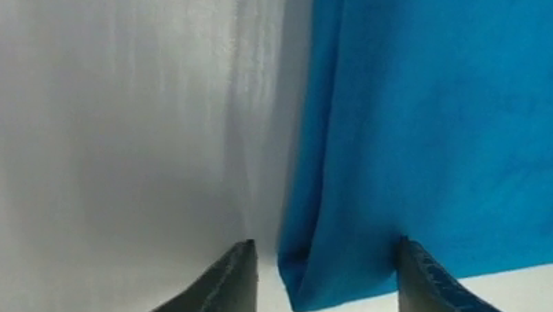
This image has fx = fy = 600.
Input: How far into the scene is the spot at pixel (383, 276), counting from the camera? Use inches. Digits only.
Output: 6.1
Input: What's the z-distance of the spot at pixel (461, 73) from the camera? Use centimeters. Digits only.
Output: 14.4
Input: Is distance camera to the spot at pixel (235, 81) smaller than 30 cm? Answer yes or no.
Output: yes
